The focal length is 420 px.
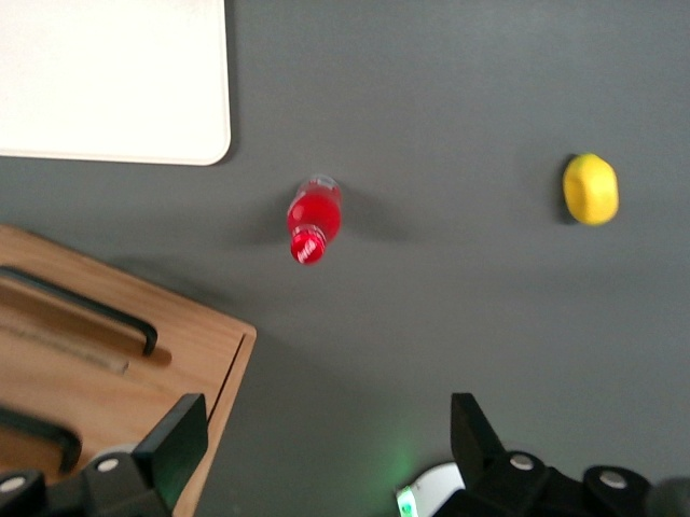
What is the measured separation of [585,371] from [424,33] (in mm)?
519

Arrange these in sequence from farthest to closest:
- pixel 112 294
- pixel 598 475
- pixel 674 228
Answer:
pixel 674 228 > pixel 112 294 > pixel 598 475

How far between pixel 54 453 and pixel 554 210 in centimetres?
54.9

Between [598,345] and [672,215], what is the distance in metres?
0.20

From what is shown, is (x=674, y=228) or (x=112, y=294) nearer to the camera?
(x=112, y=294)

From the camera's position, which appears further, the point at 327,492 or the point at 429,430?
the point at 327,492

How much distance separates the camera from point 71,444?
0.925 ft

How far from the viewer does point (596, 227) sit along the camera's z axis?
527mm

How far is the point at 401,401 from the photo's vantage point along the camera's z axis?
620 millimetres

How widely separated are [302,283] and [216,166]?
0.18 m

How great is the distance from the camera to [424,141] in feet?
1.57

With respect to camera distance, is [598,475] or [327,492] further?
[327,492]

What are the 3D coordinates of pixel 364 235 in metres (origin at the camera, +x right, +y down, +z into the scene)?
(0.018, -0.029, 0.518)

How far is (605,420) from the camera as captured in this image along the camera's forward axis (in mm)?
652

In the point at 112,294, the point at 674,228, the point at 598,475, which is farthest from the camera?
the point at 674,228

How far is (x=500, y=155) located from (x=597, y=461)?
0.55m

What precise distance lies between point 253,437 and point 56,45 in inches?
22.12

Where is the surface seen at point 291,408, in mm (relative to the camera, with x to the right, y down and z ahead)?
(-87, 224, 617)

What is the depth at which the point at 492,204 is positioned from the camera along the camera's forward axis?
0.51m

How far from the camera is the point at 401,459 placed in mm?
665

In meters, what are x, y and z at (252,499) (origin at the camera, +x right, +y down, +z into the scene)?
(-0.162, 0.401, 0.686)

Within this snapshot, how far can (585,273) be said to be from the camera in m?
0.55

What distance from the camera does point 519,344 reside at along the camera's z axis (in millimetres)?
590
